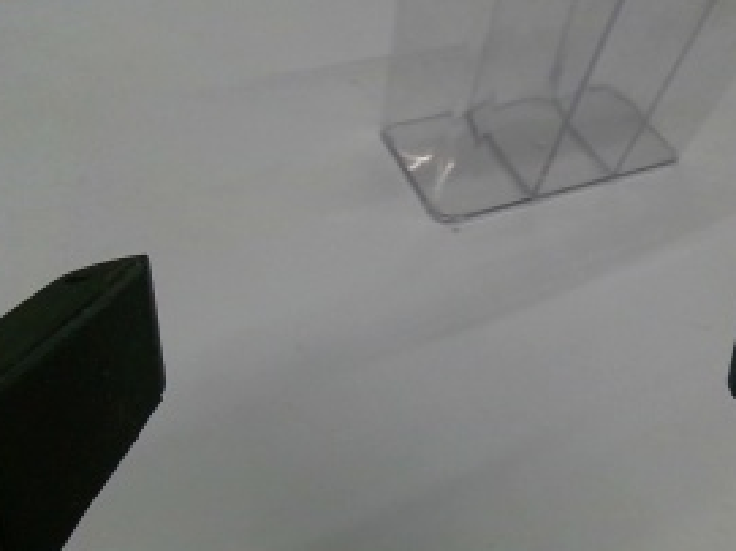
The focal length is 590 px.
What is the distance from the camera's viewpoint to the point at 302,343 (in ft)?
0.623

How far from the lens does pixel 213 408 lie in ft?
0.573

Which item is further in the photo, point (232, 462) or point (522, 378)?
point (522, 378)

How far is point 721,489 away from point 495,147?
0.128 m

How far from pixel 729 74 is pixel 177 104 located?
8.77 inches

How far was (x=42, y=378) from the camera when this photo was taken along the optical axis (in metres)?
0.066

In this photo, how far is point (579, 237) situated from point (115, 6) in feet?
0.803

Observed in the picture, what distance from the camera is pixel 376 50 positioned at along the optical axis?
0.948 ft

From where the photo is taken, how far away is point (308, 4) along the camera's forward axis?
30.9 centimetres

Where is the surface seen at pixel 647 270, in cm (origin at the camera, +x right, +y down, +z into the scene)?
(10.7, -0.2, 21.8)

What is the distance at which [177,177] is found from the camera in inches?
8.98

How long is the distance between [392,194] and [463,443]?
0.337ft

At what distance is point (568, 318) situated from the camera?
0.203 metres

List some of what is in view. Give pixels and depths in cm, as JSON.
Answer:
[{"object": "box", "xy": [571, 74], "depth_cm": 18.2}]

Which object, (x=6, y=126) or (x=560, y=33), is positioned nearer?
(x=560, y=33)

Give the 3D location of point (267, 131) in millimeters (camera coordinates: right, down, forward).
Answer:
(-41, -60, 248)

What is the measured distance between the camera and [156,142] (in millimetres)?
238

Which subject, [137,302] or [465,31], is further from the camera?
[465,31]
